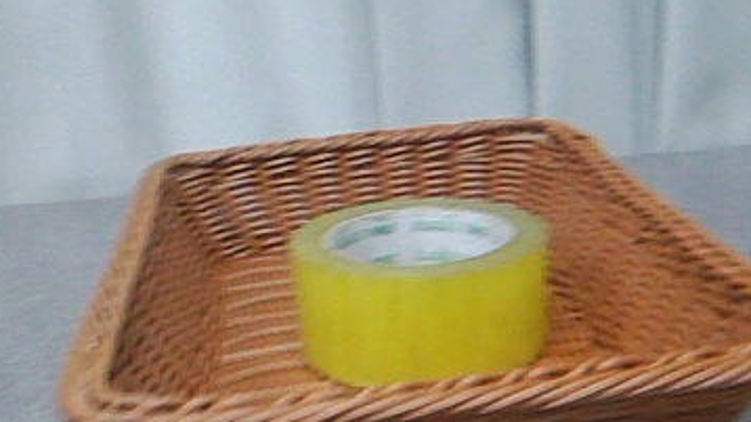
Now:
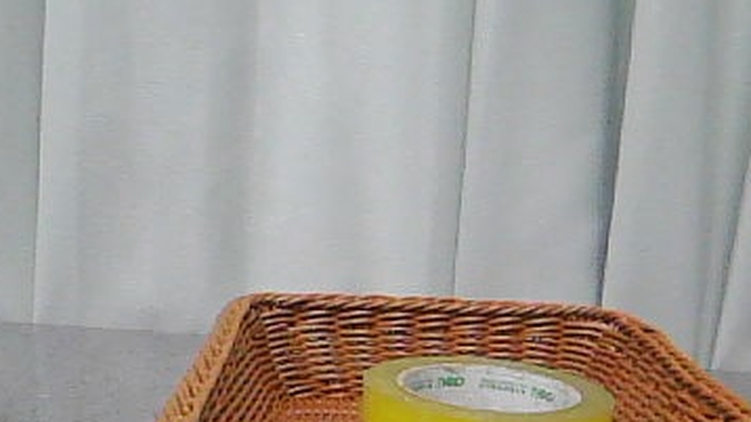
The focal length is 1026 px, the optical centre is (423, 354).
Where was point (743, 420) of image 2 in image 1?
[677, 232]
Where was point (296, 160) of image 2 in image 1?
out of view
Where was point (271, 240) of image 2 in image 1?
[184, 85]
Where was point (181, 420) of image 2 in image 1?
[106, 328]
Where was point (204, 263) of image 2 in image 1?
[118, 120]
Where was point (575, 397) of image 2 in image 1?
[509, 231]
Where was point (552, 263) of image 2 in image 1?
[481, 67]
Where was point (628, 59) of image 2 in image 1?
out of view
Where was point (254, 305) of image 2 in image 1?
[171, 169]
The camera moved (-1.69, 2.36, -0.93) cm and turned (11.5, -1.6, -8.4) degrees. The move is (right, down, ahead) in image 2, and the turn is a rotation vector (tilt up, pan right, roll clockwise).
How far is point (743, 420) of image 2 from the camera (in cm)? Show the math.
Match in image 1: (677, 232)
Lens distortion: small
Corrected for the turn = (677, 232) rotated by (-11.5, 1.6, 8.4) degrees = (708, 479)
Disparity in y = 479 - 420 = 59 px
Pixels from centre = 479 - 354 = 125 px
Depth = (focal length · move down - pixels from centre · move ahead) / disparity = (1026 · 2.36 - 125 · (-0.93)) / 59 = (2421.36 - (-116.25)) / 59 = 2537.61 / 59 = 43.0 cm
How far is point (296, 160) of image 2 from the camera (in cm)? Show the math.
Match in image 1: out of view, so can't triangulate
Depth by eye ≈ 76.3 cm
